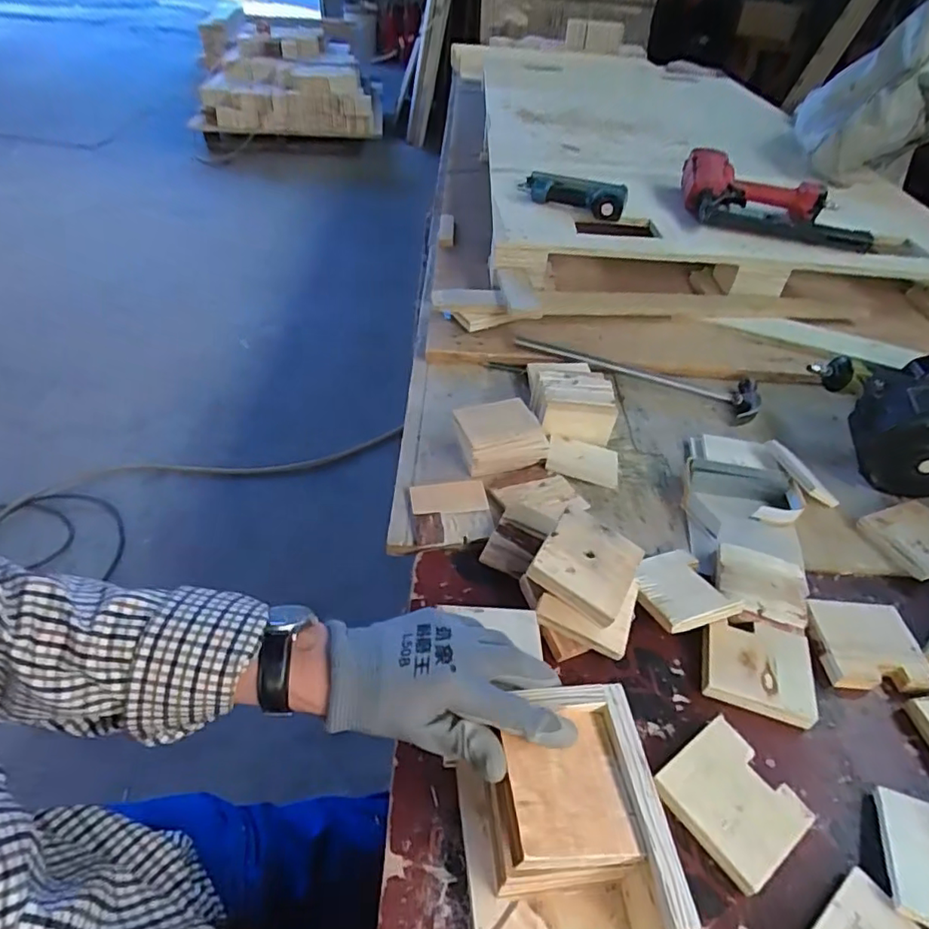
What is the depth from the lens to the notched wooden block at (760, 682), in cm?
52.4
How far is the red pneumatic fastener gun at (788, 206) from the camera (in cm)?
106.0
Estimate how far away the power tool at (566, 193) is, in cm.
106.6
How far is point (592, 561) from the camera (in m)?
0.530
